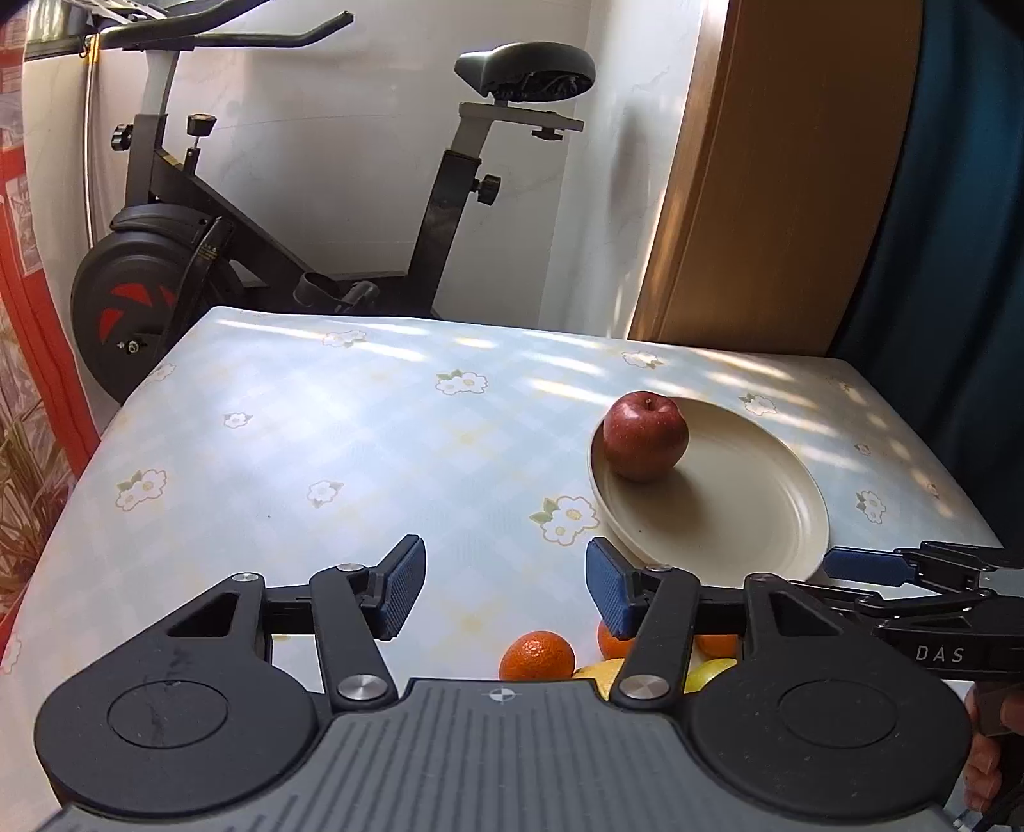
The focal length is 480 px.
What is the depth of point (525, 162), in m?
0.951
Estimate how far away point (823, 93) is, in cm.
35.5
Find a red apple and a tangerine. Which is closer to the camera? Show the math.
Red apple: pixel (645, 429), depth ~ 30.8 cm
Tangerine: pixel (538, 656), depth ~ 20.4 cm
Compare the depths: 20.4 < 30.8
Answer: tangerine
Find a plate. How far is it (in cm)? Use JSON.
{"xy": [737, 507], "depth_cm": 33.6}
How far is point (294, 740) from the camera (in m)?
0.047
